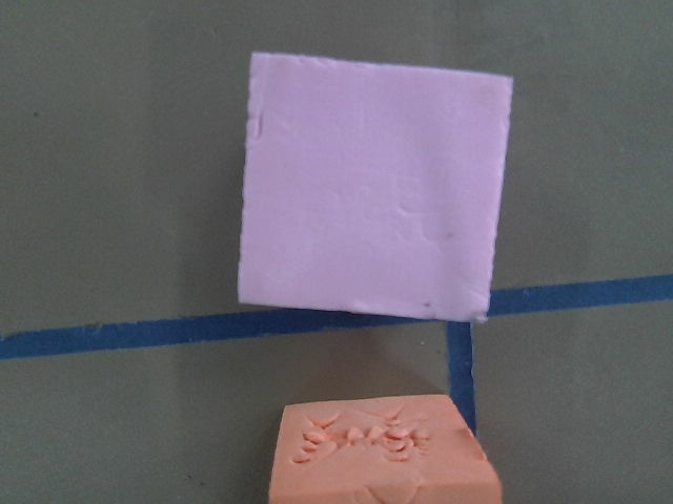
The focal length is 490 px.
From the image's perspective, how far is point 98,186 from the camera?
6.70 inches

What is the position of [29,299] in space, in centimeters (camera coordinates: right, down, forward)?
(-10.9, 1.6, 17.3)

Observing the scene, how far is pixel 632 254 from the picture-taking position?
0.181 meters

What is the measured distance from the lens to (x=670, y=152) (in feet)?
0.581

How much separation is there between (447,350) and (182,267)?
0.101 meters

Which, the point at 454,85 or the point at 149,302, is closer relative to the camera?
the point at 454,85

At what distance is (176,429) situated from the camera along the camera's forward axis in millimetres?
180

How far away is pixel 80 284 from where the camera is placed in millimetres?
173

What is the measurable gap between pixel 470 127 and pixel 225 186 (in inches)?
3.58

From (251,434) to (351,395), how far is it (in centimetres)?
4.0

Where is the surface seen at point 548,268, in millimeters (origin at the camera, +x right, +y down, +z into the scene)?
(78, 5, 180)

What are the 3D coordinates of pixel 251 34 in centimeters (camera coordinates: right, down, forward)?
(-2.9, -7.5, 16.7)

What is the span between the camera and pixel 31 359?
17.5cm

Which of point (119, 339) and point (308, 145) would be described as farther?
point (119, 339)

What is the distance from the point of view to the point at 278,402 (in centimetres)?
18.1

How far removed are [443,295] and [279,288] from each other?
40 millimetres

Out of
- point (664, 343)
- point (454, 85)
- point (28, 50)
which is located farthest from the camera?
point (664, 343)

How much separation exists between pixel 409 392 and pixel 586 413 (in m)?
0.069

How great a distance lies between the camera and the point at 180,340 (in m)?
0.177

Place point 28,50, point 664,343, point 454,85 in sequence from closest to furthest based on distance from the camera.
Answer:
point 454,85, point 28,50, point 664,343

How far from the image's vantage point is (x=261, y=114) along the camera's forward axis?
4.45 inches

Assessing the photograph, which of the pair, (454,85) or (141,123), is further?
(141,123)

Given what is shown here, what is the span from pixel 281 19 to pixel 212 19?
0.023 metres
